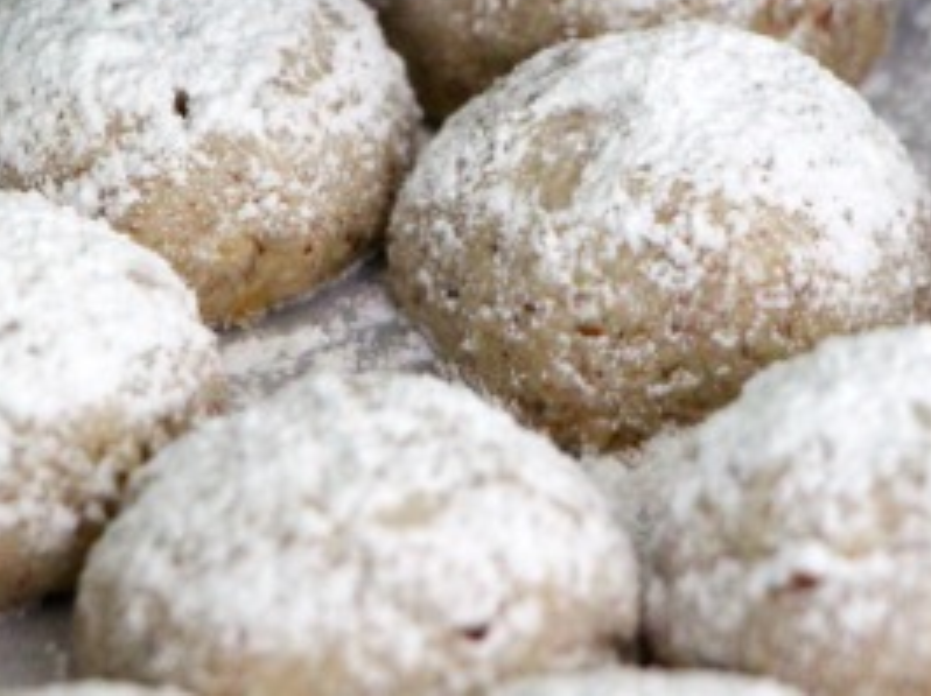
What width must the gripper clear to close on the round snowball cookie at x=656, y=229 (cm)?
3.7 centimetres
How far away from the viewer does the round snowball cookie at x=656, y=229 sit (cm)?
29.1 centimetres
